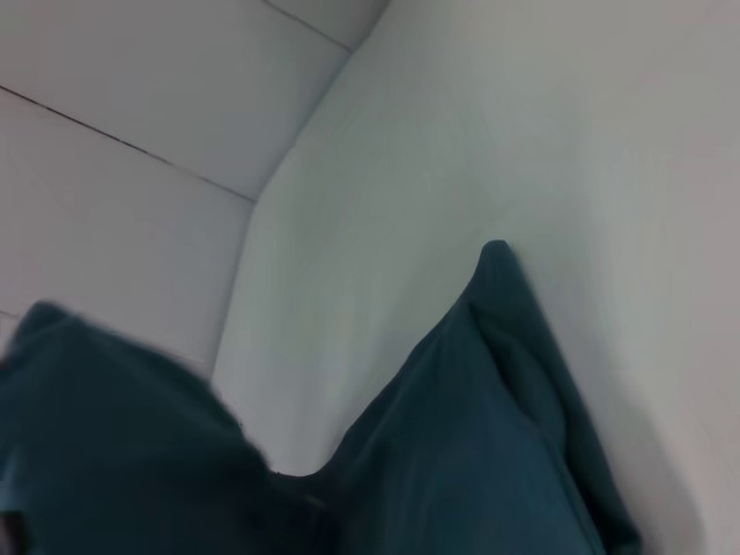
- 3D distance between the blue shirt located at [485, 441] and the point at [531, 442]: 3.9 centimeters
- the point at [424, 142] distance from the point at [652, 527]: 44.8 centimeters
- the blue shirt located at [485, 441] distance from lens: 37.7 centimeters
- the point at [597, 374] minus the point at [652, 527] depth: 5.9 centimeters
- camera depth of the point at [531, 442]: 34.2 centimeters
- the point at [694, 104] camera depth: 34.6 centimeters
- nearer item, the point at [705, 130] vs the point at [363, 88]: The point at [705, 130]
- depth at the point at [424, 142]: 65.5 centimeters
